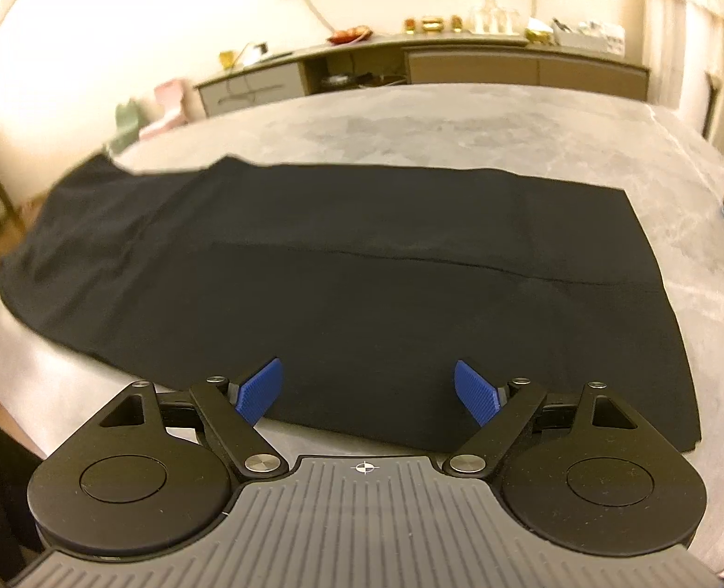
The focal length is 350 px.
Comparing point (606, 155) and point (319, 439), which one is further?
point (606, 155)

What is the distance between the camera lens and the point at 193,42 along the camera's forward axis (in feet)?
5.143

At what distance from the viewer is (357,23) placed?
4.661 ft

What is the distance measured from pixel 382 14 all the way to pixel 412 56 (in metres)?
0.457

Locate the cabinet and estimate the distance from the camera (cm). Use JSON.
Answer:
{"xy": [455, 65], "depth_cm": 121.8}

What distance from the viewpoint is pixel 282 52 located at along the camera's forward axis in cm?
152.4

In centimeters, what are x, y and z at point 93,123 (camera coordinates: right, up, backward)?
(-225.7, 143.4, -198.2)

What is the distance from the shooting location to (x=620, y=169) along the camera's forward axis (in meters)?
0.276

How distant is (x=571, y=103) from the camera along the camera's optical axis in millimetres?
411

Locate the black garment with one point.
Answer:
[343, 289]

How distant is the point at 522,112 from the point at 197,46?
2.183 metres

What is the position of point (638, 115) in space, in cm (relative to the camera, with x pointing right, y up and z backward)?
(45.4, 29.8, -37.7)

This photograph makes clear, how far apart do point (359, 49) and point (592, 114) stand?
1324mm

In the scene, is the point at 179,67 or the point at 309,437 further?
the point at 179,67

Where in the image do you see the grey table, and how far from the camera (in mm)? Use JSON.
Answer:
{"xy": [455, 126], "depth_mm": 375}

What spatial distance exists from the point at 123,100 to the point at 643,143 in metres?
2.983

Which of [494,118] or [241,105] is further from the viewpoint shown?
[241,105]

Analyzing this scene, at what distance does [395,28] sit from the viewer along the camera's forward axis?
1.410 m

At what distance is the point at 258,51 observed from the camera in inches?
58.52

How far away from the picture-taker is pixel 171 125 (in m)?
1.846
